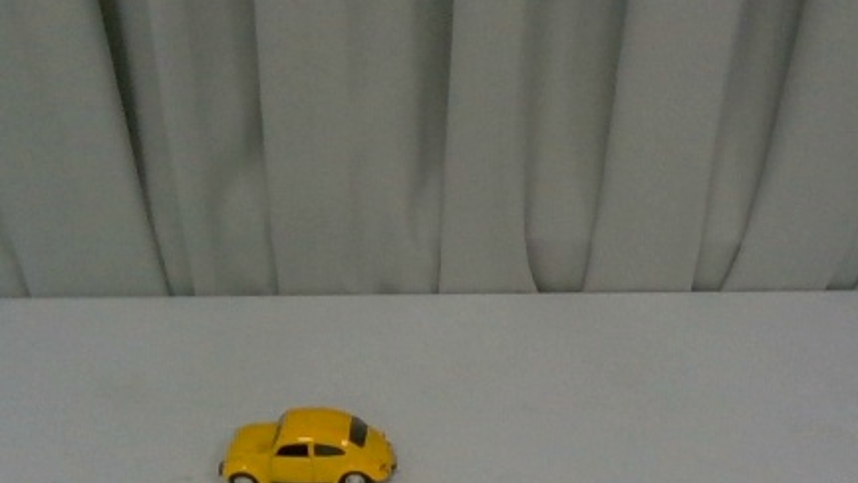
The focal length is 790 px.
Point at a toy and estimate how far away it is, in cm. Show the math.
Location: (318, 446)
Endpoints: (229, 450), (392, 450)
Span in the image = 392 − 229 = 163 px
True span ≈ 9.7 cm
Distance = focal length × true span / span in the image = 790 × 9.7 / 163 = 47.0 cm
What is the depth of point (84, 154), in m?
0.590
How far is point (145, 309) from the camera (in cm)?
68.6
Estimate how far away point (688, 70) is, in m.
0.555
